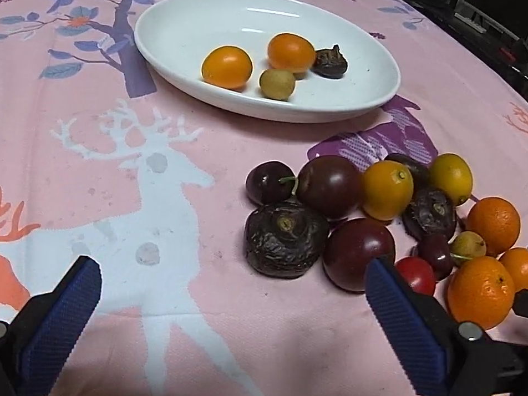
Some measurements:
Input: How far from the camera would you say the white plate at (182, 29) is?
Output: 13.2 inches
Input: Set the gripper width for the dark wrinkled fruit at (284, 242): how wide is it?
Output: 1.7 inches
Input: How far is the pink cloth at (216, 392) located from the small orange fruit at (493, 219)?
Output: 7.9 inches
